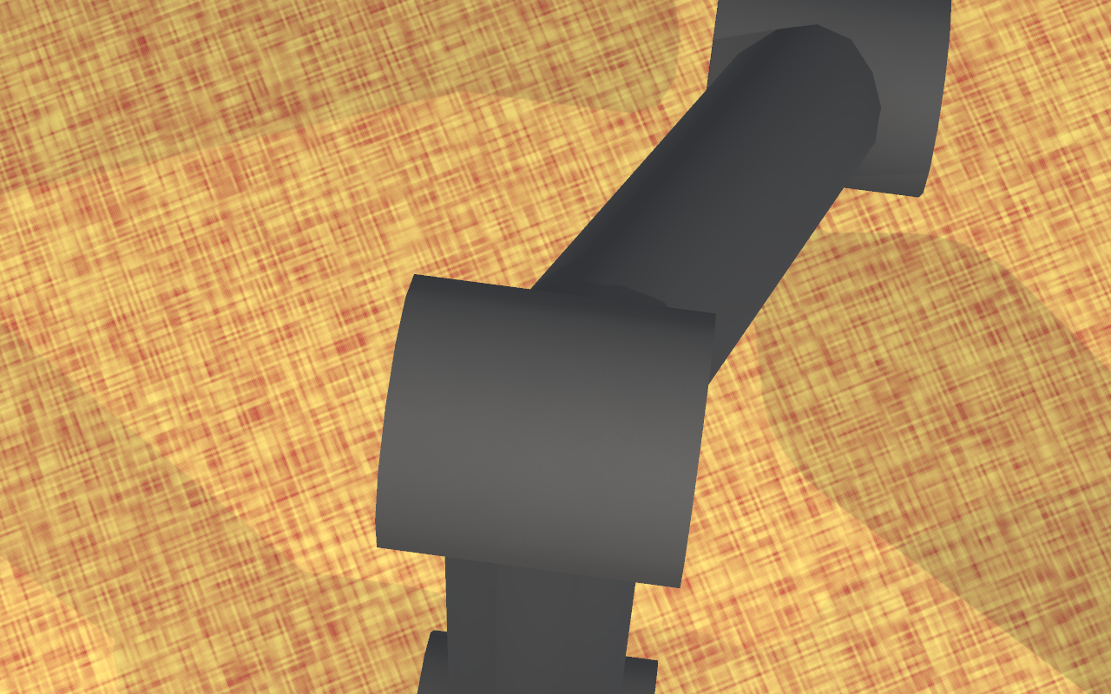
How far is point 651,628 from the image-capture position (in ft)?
3.388

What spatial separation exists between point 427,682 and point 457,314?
0.247m

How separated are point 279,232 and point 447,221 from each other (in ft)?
0.211

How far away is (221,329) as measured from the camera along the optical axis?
1065mm

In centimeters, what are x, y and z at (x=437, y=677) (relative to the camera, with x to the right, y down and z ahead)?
(-3.7, 10.5, 88.5)

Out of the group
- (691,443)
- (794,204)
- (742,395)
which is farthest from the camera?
(742,395)

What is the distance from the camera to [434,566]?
3.410 ft

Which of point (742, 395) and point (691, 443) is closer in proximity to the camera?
point (691, 443)

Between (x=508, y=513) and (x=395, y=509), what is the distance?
2.7 centimetres

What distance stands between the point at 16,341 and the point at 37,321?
0.036 ft

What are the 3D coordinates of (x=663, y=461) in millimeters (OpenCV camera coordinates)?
(25, 27, 652)

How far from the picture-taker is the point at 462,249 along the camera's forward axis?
3.522ft

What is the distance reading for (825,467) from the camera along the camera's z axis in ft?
3.444

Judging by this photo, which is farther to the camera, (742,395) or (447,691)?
(742,395)

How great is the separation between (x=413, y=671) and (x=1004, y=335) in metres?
0.257

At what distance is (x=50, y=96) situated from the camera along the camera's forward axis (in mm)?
1091

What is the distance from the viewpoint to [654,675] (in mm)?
894

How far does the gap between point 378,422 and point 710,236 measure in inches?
13.06

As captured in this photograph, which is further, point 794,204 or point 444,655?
point 444,655

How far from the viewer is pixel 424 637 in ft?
3.386

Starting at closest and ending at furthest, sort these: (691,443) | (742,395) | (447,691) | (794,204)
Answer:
(691,443) < (794,204) < (447,691) < (742,395)

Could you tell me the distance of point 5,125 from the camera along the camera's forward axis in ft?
3.568

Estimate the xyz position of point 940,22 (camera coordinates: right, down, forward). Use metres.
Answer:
(0.123, -0.104, 0.892)
